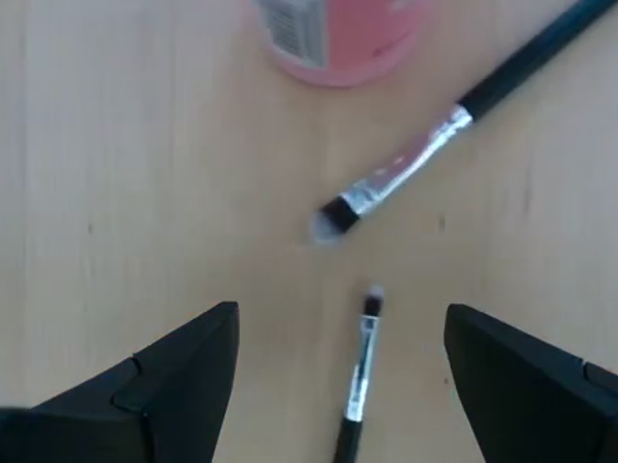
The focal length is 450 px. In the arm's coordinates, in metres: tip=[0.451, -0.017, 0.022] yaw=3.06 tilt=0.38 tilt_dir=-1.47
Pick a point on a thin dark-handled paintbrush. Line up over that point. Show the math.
Thin dark-handled paintbrush: pixel (356, 386)
Going straight down, the gripper lands at: (339, 312)
Offset right in the image: about 0.005 m
Offset up in the image: about -0.022 m
Image right, in the arm's axes = (cos(yaw), sin(yaw)) = (cos(3.06), sin(3.06)) = (-0.997, 0.082)
Image up, in the arm's axes = (-sin(yaw), cos(yaw)) = (-0.082, -0.997)
Move = offset right * image right + offset up * image up = 0.005 * (-0.997, 0.082) + (-0.022) * (-0.082, -0.997) = (-0.003, 0.022) m
Goal = tip + move = (0.451, -0.017) + (-0.003, 0.022) = (0.448, 0.005) m
Distance to move = sqrt((-0.003)^2 + 0.022^2) = 0.022 m
Lined up before moving (within 0.02 m)? 0.022 >= 0.02, so no
